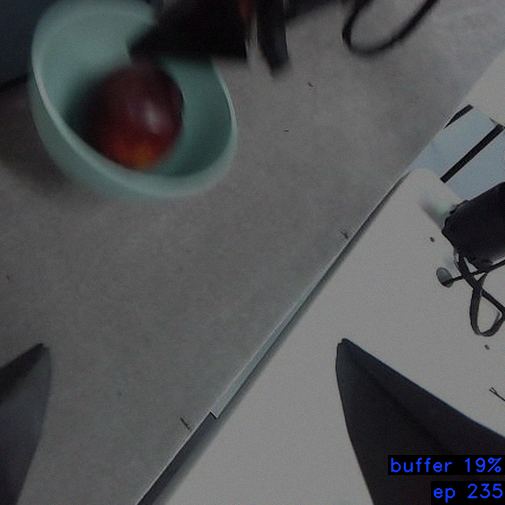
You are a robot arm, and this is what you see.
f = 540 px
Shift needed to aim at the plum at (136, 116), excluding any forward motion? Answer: left: 3.6 centimeters, up: 2.0 centimeters
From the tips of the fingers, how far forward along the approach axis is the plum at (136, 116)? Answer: around 22.0 centimeters
